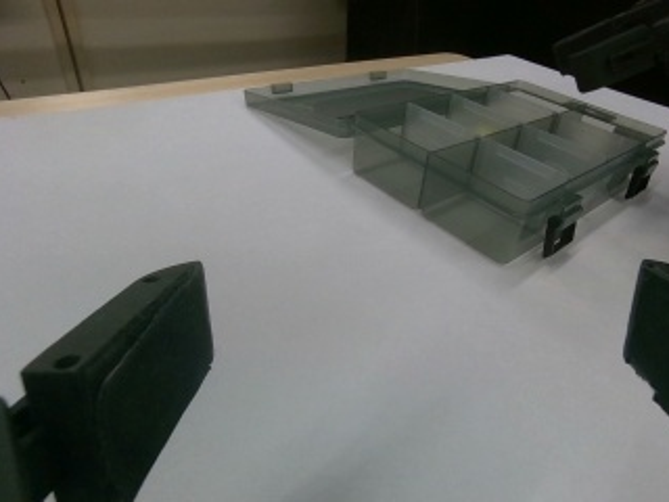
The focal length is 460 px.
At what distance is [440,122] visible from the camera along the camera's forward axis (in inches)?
11.60

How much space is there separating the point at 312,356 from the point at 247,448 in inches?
1.72

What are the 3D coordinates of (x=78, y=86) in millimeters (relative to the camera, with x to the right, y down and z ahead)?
(-729, -470, 1351)

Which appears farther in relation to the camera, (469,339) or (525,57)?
(525,57)

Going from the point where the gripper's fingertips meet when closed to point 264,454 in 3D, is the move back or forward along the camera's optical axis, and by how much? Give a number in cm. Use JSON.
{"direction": "forward", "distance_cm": 3.7}

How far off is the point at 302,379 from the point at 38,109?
1.214 feet

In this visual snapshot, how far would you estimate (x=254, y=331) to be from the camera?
0.629ft

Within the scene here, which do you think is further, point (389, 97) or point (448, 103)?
point (389, 97)

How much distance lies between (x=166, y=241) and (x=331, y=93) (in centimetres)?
25.9

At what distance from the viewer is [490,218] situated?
0.229m

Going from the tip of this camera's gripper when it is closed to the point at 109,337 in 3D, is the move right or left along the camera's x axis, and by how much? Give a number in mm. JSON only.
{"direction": "left", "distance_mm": 51}

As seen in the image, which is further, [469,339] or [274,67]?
[274,67]

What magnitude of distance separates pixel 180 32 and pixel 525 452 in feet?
5.338

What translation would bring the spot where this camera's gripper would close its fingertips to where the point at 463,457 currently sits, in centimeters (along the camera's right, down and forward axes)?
(2.5, 6.3, 3.9)

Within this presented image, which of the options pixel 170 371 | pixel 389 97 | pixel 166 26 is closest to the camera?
pixel 170 371

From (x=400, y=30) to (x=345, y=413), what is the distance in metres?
1.260

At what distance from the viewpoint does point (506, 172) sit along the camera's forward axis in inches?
10.33

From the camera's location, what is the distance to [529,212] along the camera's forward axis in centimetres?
21.5

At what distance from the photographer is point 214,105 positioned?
1.268ft

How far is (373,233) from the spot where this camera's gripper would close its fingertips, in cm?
14.3

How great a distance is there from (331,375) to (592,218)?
8.45 inches

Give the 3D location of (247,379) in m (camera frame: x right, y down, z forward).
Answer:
(-0.032, 0.048, 0.173)

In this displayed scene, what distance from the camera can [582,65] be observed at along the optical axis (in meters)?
0.261

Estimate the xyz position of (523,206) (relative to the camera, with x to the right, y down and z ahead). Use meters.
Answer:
(0.091, -0.022, 0.212)

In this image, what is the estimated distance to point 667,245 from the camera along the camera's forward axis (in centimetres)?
26.6

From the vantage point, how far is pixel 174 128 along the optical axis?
1.134 feet

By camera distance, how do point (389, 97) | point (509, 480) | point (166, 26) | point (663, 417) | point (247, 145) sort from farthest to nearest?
point (166, 26), point (389, 97), point (247, 145), point (663, 417), point (509, 480)
